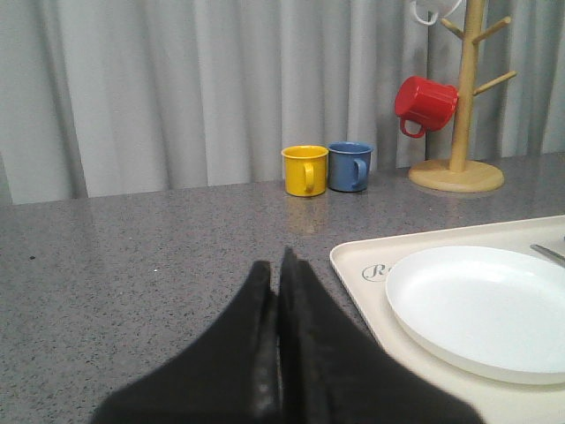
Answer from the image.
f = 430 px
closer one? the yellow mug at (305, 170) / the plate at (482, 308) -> the plate
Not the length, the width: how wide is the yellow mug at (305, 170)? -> about 6.8 centimetres
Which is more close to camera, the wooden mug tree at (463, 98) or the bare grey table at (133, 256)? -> the bare grey table
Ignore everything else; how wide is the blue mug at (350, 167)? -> about 6.7 centimetres
